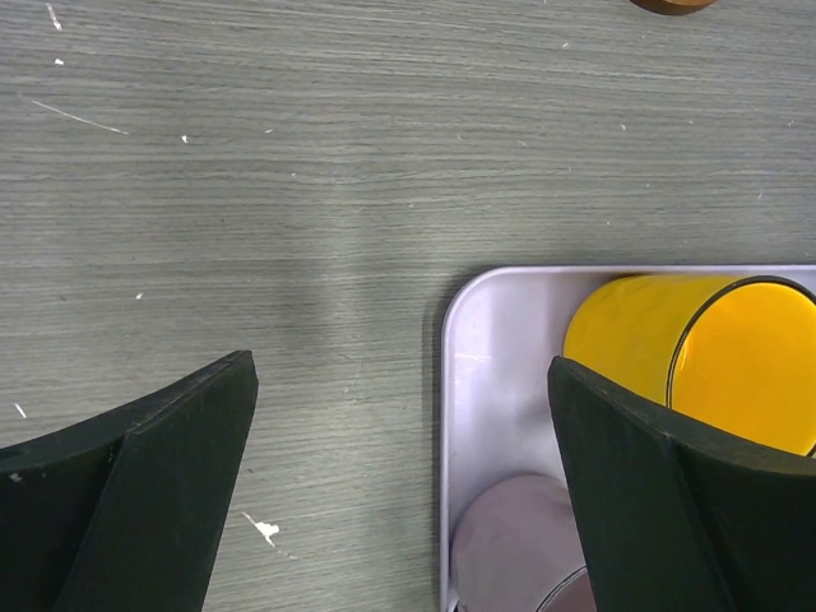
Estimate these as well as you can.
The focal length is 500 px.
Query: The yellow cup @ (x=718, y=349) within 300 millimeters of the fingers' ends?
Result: Yes
